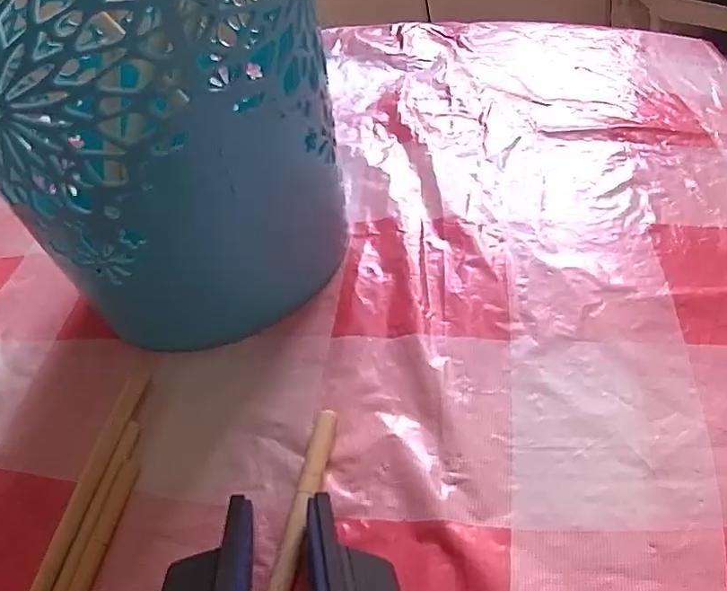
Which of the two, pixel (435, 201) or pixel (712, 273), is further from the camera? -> Pixel (435, 201)
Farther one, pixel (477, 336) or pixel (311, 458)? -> Pixel (477, 336)
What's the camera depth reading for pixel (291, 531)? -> About 0.120 m
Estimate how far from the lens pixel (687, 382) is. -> About 0.134 m
